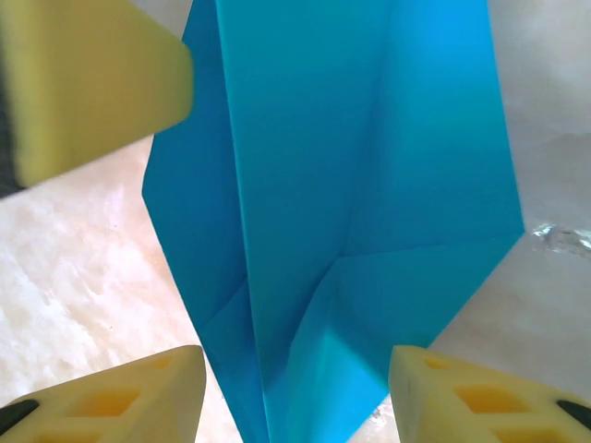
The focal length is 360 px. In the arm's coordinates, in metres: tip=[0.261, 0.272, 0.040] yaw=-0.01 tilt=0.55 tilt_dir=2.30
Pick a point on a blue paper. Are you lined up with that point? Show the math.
Blue paper: pixel (352, 269)
Going straight down, the gripper lands at: (326, 332)
Error right in the picture ≈ 0.007 m
Error up in the picture ≈ 0.020 m
Picture right, in the arm's axes = (cos(yaw), sin(yaw)) = (cos(-0.01), sin(-0.01)) = (1.000, -0.010)
Picture up, in the arm's axes = (-sin(yaw), cos(yaw)) = (0.010, 1.000)
Move = error right × picture right + error up × picture up = 0.007 × (1.000, -0.010) + 0.020 × (0.010, 1.000) = (0.007, 0.020) m
Goal = tip + move = (0.261, 0.272) + (0.007, 0.020) = (0.268, 0.292) m
Distance to move = √(0.007² + 0.020²) = 0.021 m
Lined up (within 0.02 m)? 0.021 ≥ 0.02, so no
